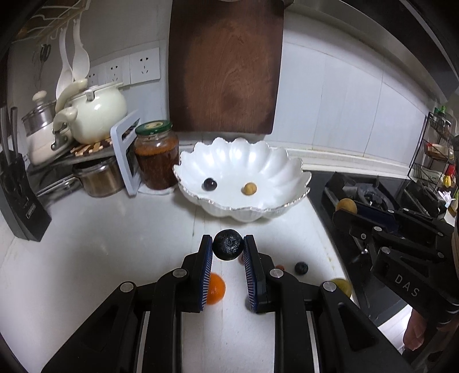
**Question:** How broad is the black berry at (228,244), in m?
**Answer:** 0.023 meters, roughly.

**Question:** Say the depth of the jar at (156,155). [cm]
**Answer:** I'd say 32.9 centimeters.

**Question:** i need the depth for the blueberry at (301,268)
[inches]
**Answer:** Somewhere near 9.3 inches.

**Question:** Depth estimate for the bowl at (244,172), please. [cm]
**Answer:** The camera is 45.0 centimeters from the bowl at (244,172).

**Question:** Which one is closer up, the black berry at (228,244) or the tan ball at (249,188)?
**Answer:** I'd say the black berry.

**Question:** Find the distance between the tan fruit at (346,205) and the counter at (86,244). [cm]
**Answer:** Just about 41.8 centimeters.

